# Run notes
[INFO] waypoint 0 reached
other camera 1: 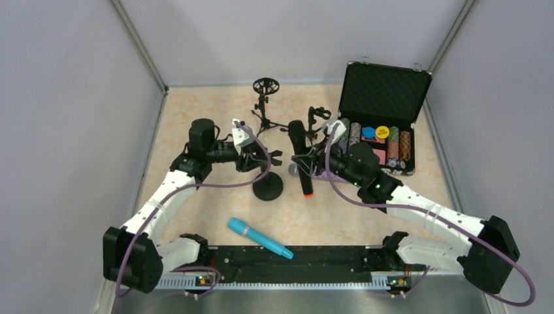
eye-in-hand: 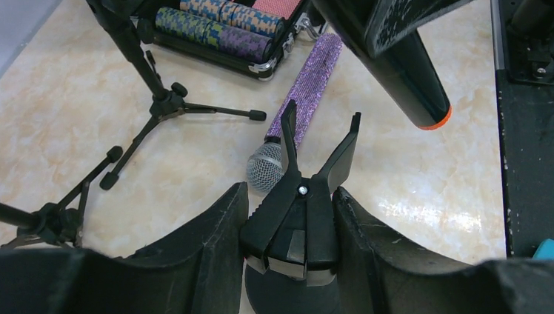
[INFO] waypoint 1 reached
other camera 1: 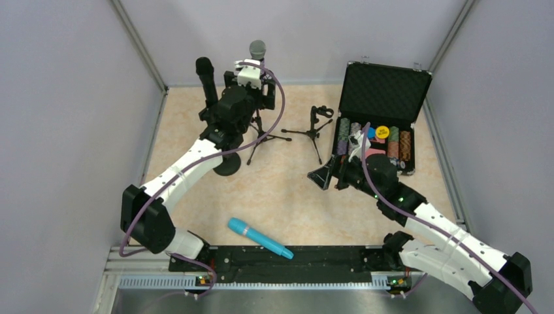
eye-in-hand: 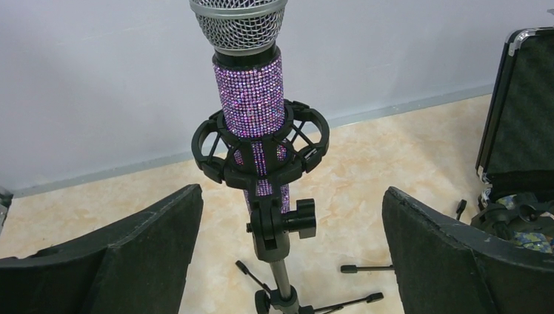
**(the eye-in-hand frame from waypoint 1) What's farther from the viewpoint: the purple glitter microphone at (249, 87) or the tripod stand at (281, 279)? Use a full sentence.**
When the purple glitter microphone at (249, 87) and the tripod stand at (281, 279) are compared by camera distance, the farther is the tripod stand.

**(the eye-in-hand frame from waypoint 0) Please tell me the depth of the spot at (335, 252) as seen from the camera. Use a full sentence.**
The spot at (335, 252) appears at a camera distance of 114 mm.

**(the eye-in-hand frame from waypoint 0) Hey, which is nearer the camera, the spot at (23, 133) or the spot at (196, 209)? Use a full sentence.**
Out of the spot at (23, 133) and the spot at (196, 209), closest to the camera is the spot at (196, 209).

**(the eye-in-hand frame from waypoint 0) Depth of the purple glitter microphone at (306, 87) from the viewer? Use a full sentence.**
The purple glitter microphone at (306, 87) appears at a camera distance of 392 mm.

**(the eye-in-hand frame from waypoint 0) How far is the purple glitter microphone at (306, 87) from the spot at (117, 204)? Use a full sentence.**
The distance separating the purple glitter microphone at (306, 87) and the spot at (117, 204) is roughly 267 mm.

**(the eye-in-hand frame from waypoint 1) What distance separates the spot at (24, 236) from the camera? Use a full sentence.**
As far as I can tell, the spot at (24, 236) is 526 mm from the camera.

